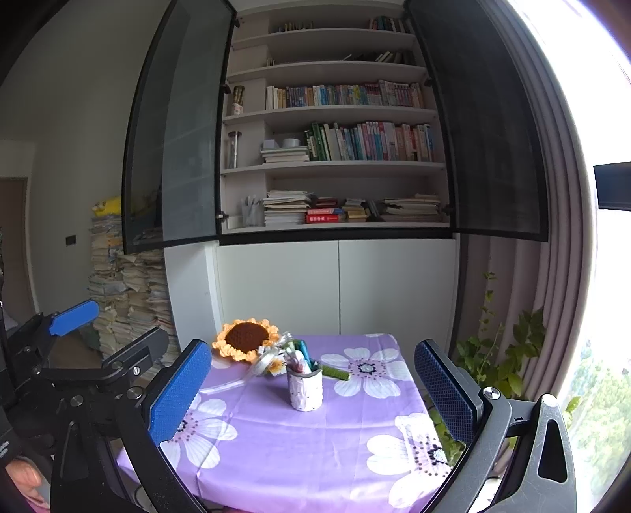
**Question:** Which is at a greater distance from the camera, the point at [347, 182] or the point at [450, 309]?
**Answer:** The point at [347, 182]

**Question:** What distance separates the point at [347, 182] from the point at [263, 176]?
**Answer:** 0.454 meters

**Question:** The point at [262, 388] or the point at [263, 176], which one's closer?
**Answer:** The point at [262, 388]

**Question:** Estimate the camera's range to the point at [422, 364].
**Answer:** 0.099 meters

